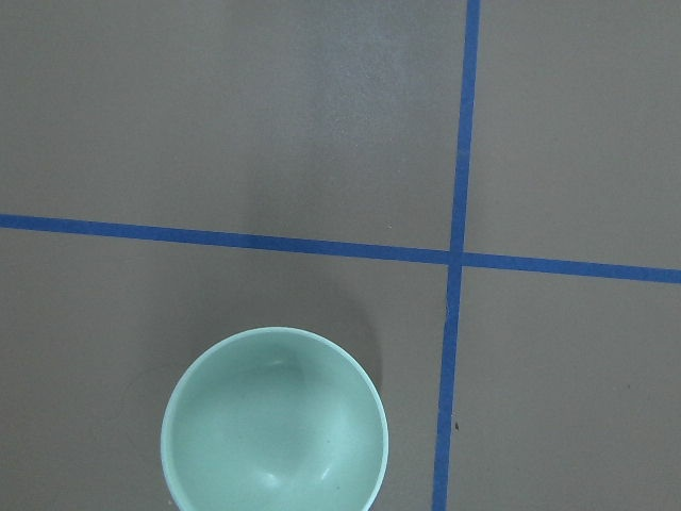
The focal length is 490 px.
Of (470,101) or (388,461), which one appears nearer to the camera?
(388,461)

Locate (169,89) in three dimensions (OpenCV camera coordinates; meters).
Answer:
(-0.130, -0.124, 0.372)

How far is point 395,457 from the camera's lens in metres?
0.347

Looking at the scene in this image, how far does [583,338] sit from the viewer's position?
13.97 inches

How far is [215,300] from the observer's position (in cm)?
35.7

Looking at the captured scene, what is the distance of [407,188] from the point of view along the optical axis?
0.365 meters

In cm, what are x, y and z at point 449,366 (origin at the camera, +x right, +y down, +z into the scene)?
(7.8, 8.1, 35.3)

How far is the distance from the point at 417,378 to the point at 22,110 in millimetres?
356

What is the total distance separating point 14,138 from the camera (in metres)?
0.368

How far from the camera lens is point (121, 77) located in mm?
373

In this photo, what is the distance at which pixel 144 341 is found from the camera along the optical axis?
1.161ft

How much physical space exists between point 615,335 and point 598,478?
101mm

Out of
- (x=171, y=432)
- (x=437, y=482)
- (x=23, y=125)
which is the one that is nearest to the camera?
(x=171, y=432)

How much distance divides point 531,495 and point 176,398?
9.94 inches

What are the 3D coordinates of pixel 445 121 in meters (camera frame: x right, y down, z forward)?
(0.079, -0.099, 0.369)

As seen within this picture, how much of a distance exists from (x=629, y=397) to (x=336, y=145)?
0.919 ft

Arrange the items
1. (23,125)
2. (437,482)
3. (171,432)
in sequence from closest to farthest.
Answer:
(171,432)
(437,482)
(23,125)

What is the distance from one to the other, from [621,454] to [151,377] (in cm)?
34.0

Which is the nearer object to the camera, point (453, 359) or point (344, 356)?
point (344, 356)

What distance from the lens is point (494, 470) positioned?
13.63 inches

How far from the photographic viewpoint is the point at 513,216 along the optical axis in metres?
0.363

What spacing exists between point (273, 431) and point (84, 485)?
0.140 m

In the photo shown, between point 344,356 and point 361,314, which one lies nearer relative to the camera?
point 344,356
